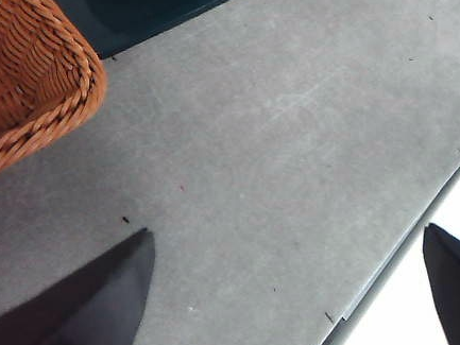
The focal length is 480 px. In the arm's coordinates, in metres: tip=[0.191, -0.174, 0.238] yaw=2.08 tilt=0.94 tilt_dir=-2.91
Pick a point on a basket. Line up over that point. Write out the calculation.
Basket: at (5, 81)
Where the gripper would land: (166, 340)
Error right in the image ≈ -0.125 m
Error up in the image ≈ 0.147 m
Image right, in the arm's axes = (cos(yaw), sin(yaw)) = (cos(2.08), sin(2.08)) = (-0.487, 0.873)
Image up, in the arm's axes = (-sin(yaw), cos(yaw)) = (-0.873, -0.487)
Move = error right * image right + error up * image up = -0.125 * (-0.487, 0.873) + 0.147 * (-0.873, -0.487) = (-0.067, -0.181) m
Target = tip + move = (0.191, -0.174) + (-0.067, -0.181) = (0.124, -0.355) m
Length of the move = sqrt((-0.067)^2 + (-0.181)^2) = 0.193 m
Lined up before moving (within 0.02 m)? 0.193 >= 0.02, so no
